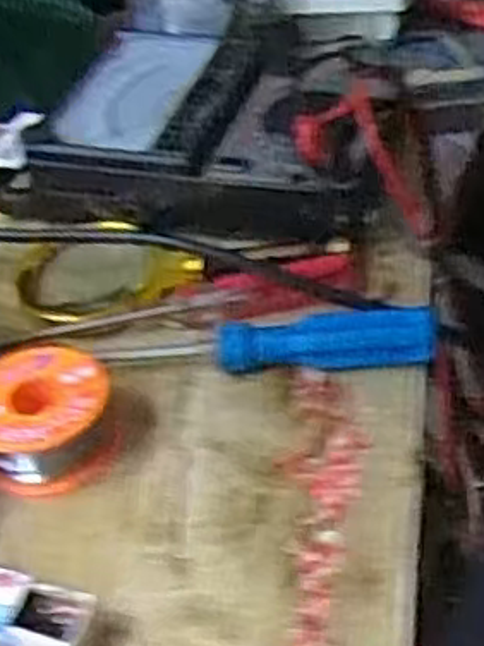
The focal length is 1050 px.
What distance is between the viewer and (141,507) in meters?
0.40

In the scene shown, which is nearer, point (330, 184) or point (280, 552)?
point (280, 552)

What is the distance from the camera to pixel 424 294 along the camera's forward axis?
48.3 centimetres

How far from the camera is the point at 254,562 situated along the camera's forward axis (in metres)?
0.37

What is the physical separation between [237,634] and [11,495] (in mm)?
111

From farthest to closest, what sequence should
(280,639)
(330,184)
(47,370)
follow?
(330,184) > (47,370) > (280,639)

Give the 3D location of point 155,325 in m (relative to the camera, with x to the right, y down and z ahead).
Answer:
(-0.037, 0.002, 0.465)

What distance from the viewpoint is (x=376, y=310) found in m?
0.44

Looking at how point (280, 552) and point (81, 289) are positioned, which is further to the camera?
point (81, 289)

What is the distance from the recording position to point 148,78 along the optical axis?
1.808 feet

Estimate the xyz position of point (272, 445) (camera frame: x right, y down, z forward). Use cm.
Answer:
(1.2, 4.9, 41.3)

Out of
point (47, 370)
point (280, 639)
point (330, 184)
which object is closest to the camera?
point (280, 639)

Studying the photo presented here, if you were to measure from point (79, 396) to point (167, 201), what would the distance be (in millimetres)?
134

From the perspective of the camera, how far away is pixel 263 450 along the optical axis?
411mm

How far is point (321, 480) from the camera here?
1.303 feet

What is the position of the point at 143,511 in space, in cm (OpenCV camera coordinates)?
(-3.7, 7.1, 39.5)

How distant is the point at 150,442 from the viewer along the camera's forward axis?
16.64 inches

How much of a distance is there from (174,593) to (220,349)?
112 mm

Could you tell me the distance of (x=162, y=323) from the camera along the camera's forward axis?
0.47m

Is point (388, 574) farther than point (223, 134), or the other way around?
point (223, 134)

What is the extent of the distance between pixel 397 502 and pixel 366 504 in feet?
0.04

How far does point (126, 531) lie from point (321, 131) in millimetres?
192

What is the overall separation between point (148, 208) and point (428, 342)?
159mm
